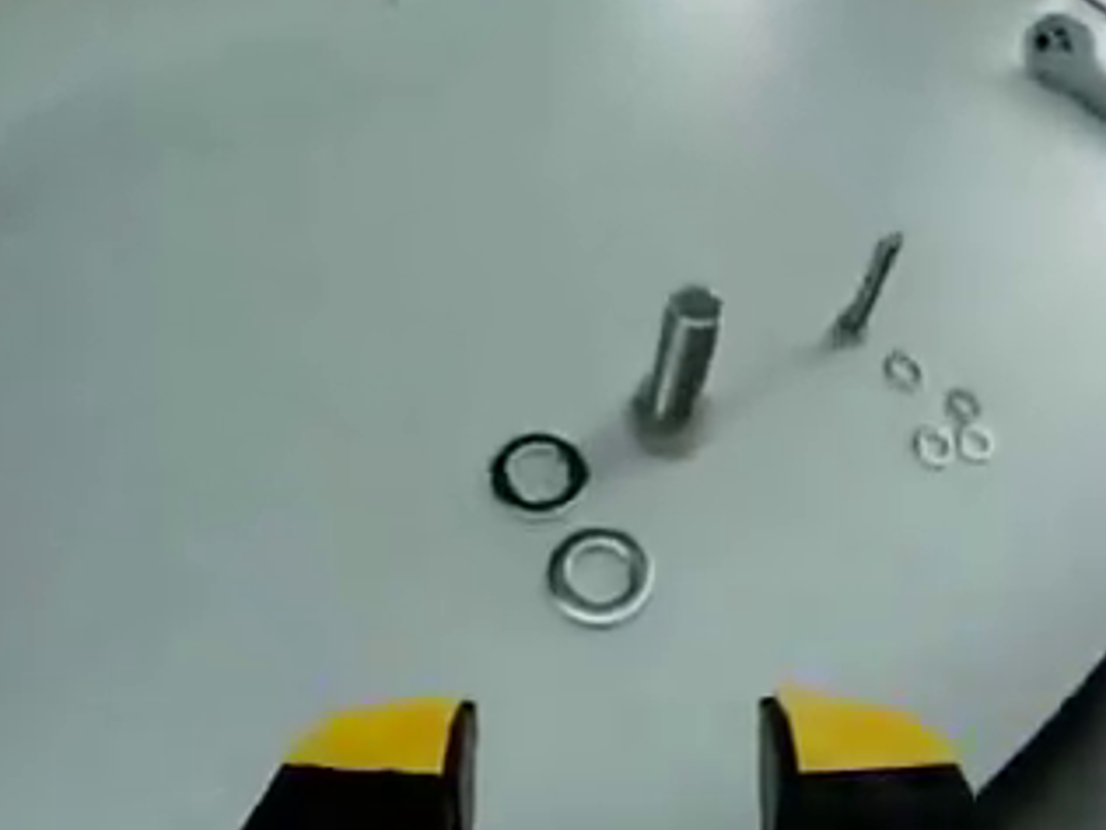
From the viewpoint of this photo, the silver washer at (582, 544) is 10.3 inches away.
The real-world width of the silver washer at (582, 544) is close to 1.5 inches.
